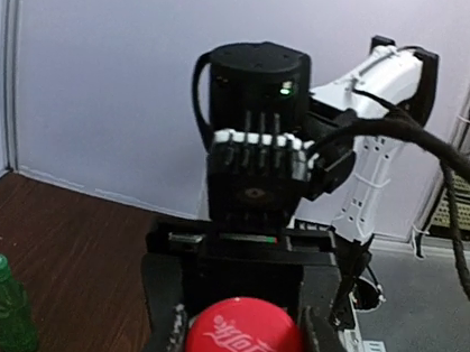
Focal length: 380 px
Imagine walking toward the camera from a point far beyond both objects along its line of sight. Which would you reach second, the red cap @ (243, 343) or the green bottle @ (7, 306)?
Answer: the red cap
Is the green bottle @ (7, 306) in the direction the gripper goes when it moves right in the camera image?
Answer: no
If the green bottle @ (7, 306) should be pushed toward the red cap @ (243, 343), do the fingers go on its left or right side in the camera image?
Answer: left
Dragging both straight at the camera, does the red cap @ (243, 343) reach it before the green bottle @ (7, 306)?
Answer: yes
